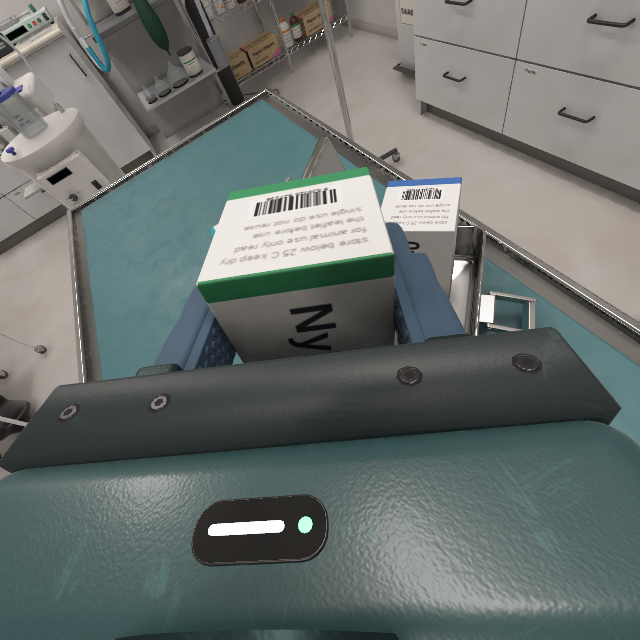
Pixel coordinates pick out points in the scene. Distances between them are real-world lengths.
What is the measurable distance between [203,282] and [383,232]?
0.06m

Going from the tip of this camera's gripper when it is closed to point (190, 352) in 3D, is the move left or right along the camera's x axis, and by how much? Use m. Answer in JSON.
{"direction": "left", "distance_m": 0.035}

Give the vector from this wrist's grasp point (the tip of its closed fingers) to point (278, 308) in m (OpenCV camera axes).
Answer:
(-0.010, 0.027, -0.046)

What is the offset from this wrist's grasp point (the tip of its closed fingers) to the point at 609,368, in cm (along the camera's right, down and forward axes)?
(24.4, 7.0, 11.7)

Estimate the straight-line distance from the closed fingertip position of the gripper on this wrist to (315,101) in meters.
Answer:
2.68

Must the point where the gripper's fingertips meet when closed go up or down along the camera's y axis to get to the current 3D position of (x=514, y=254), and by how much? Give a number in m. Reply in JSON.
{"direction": "up", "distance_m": 0.041}

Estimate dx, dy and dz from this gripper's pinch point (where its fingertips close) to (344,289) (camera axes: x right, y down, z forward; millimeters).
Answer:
(11, 21, -52)

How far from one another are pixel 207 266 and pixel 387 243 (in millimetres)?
56

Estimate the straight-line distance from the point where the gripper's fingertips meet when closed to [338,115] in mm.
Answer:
2402

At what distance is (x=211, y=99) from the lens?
7.934 feet

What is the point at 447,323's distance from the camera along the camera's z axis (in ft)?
0.28

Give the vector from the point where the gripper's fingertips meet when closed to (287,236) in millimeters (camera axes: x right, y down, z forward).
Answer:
(-7, 3, -45)

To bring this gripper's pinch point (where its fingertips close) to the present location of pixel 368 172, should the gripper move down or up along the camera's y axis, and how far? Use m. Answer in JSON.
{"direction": "up", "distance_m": 0.027}

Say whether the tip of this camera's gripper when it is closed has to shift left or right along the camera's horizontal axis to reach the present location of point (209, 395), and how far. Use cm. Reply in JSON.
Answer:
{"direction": "left", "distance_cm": 1.9}

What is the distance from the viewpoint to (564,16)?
1024mm

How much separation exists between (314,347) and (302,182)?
0.219 ft

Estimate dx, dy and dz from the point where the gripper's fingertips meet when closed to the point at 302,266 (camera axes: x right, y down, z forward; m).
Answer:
(-0.001, 0.015, -0.057)

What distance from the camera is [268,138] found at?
2.045ft

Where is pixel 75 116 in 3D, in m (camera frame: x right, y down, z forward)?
(-0.903, -0.751, 1.186)

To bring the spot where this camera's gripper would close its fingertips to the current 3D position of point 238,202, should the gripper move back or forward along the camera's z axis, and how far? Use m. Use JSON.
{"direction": "back", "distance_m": 0.022}
